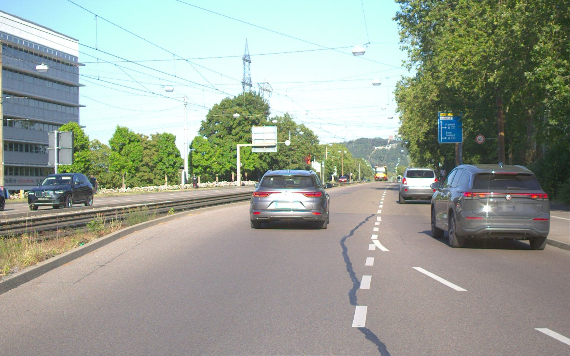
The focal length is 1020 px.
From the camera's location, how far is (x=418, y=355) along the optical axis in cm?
832

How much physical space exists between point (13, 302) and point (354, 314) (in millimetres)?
3716

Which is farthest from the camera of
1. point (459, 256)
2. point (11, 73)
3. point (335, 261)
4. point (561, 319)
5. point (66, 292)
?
point (11, 73)

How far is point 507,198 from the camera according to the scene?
18.2 m

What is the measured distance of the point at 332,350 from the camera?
8.41 m

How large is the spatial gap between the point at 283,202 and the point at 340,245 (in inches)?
150

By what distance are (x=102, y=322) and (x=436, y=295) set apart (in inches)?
170

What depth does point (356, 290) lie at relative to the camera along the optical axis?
494 inches

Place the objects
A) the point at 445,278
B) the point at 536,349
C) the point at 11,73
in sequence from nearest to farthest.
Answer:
the point at 536,349
the point at 445,278
the point at 11,73

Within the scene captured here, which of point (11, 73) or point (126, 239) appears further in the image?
point (11, 73)

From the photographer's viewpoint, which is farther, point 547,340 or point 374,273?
point 374,273

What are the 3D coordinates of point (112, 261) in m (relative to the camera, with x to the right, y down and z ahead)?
(-2.66, 1.35, 15.83)

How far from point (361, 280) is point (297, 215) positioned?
31.0 ft

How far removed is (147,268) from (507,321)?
634 cm

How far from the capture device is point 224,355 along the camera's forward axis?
26.9ft

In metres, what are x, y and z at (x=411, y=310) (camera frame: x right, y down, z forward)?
(1.37, 1.44, 10.84)

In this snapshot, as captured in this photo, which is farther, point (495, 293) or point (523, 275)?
point (523, 275)

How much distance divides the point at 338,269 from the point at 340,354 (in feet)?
22.4

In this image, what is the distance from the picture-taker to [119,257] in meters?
16.7

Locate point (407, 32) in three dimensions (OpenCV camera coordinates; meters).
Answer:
(7.53, -8.51, 61.41)

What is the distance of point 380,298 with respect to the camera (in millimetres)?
11803

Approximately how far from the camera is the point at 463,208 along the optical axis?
1920 cm

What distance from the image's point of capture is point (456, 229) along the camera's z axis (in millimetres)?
20262
